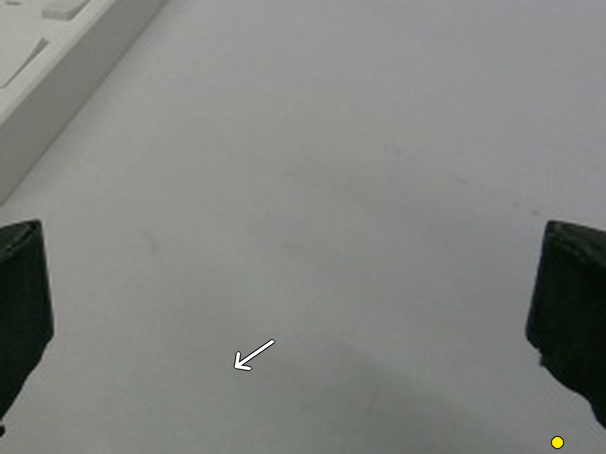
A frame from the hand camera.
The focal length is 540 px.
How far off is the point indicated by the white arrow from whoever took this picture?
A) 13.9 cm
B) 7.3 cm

A)

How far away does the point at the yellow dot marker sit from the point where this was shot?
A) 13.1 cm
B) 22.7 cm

A)

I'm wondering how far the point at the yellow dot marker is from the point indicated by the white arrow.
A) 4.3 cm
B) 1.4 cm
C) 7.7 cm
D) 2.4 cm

C)

